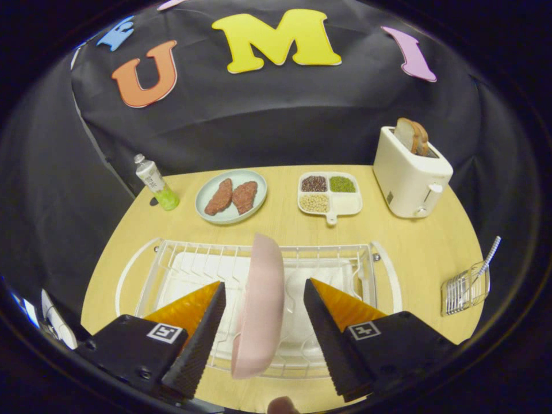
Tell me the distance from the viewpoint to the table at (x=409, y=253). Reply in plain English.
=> About 32.1cm from the camera.
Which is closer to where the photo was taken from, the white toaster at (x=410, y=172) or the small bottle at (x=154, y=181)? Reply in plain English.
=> The white toaster is the nearer one.
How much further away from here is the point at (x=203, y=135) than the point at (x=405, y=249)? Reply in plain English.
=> I'd say 24.7cm.
